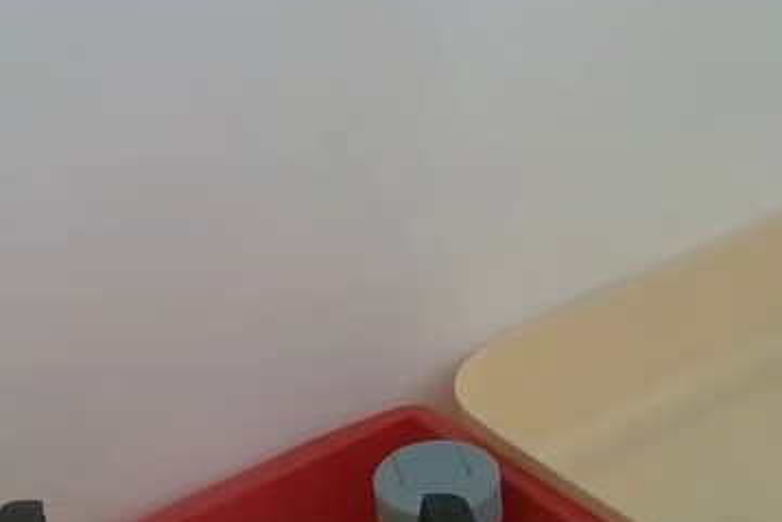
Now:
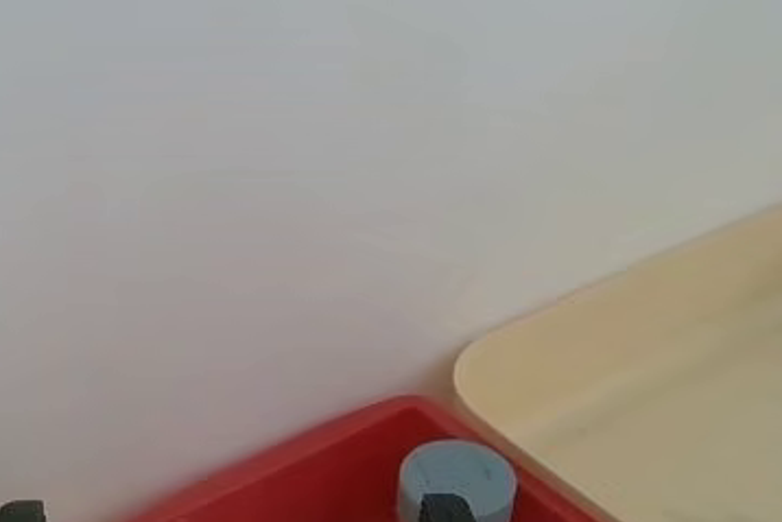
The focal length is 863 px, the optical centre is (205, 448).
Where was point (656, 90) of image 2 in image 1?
[657, 68]
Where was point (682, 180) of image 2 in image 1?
[713, 163]
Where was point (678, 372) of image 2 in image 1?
[746, 376]
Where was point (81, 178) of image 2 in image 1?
out of view
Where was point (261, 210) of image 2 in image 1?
[203, 213]
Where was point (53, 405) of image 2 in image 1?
[2, 416]
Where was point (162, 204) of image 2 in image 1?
[91, 210]
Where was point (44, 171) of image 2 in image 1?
out of view
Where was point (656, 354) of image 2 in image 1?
[717, 359]
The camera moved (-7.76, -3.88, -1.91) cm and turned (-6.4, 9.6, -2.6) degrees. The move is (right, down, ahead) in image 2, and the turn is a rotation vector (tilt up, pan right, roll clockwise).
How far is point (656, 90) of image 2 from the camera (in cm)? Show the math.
In image 1: (657, 68)
Lens distortion: small
Corrected for the turn = (657, 68) rotated by (6.4, -9.6, 2.6) degrees = (523, -3)
Disparity in x = 523 − 656 = -133 px
Pixels from centre = 523 − 205 = 318 px
Depth = (focal length × move right − pixels from centre × move ahead) / disparity = (863 × (-7.76) − 318 × (-1.91)) / (-133) = (-6696.88 − (-607.38)) / (-133) = -6089.5 / (-133) = 45.8 cm
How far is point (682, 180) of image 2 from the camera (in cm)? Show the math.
In image 1: (713, 163)
Lens distortion: small
Corrected for the turn = (713, 163) rotated by (6.4, -9.6, 2.6) degrees = (564, 100)
Disparity in x = 564 − 682 = -118 px
Pixels from centre = 564 − 205 = 359 px
Depth = (focal length × move right − pixels from centre × move ahead) / disparity = (863 × (-7.76) − 359 × (-1.91)) / (-118) = (-6696.88 − (-685.69)) / (-118) = -6011.19 / (-118) = 50.9 cm
